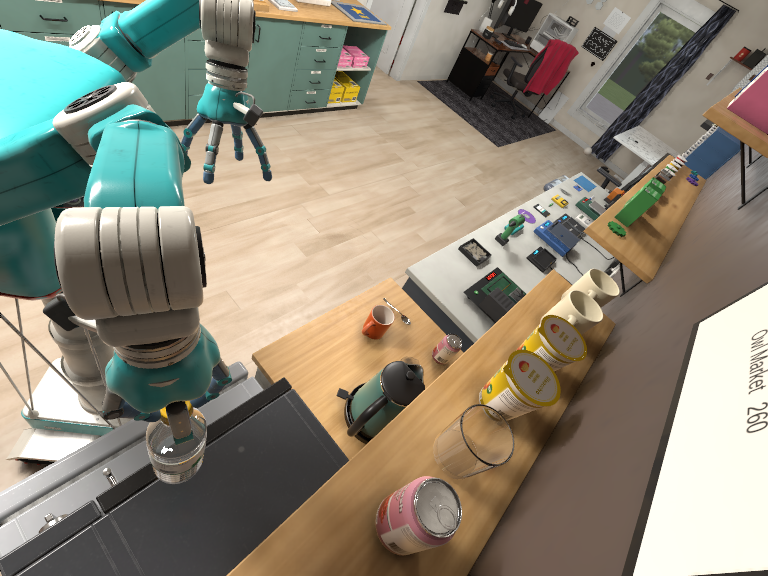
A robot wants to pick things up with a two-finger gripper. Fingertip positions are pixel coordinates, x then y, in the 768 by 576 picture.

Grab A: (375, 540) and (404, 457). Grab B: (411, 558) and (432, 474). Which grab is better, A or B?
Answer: B

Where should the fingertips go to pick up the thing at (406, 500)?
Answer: [[407, 472], [439, 559]]

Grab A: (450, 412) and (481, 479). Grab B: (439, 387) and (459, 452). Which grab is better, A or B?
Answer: A

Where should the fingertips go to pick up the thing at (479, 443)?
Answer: [[457, 410], [495, 473]]

